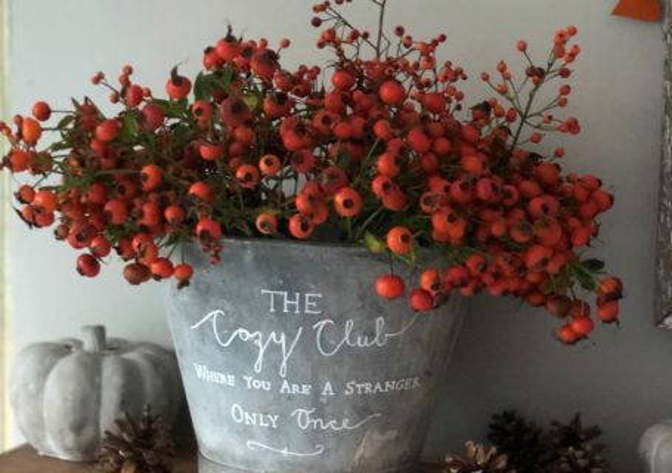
the white ceramic pumpkin at (89, 390) depth estimate (centimetres): 85.6
range the white ceramic pumpkin at (89, 390) to the point at (660, 377) (centimetres): 39.7
the point at (49, 327) camera range (centimetres): 98.6
the point at (660, 377) depth estimate (centimetres): 85.3
